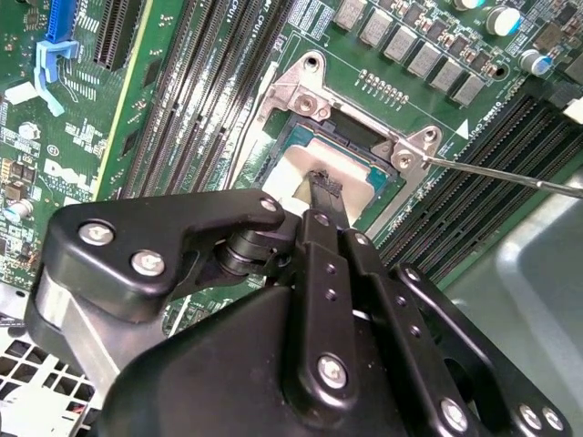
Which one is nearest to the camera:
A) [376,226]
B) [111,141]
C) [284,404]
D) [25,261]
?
[284,404]

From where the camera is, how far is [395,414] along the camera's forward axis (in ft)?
0.233

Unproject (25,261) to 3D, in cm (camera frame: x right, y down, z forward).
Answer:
(-14.6, 2.6, 19.7)

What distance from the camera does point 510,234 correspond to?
6.69 inches

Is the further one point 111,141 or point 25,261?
point 25,261

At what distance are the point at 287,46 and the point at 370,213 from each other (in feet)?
0.262

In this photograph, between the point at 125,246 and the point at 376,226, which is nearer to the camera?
the point at 125,246

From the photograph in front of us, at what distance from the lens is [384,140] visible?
145 millimetres

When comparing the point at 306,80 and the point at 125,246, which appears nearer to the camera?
the point at 125,246

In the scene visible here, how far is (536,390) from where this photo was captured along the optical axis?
95 mm

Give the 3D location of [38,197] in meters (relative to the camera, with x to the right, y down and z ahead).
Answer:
(-0.122, -0.009, 0.173)

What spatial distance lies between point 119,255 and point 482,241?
162mm

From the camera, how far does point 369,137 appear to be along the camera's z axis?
14.6cm

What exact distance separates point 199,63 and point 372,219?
0.099m

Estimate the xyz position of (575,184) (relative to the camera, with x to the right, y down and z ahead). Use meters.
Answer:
(0.123, -0.013, 0.154)

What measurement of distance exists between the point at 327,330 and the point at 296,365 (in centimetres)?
1.2

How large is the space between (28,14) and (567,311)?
0.696 ft

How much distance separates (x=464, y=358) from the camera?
10.2cm

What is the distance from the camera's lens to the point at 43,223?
0.182m

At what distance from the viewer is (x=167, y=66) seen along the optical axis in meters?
0.134

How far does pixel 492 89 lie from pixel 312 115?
0.225 ft

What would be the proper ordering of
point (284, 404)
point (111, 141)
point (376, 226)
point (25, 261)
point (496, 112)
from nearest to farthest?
1. point (284, 404)
2. point (111, 141)
3. point (496, 112)
4. point (376, 226)
5. point (25, 261)

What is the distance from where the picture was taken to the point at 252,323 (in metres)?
0.073
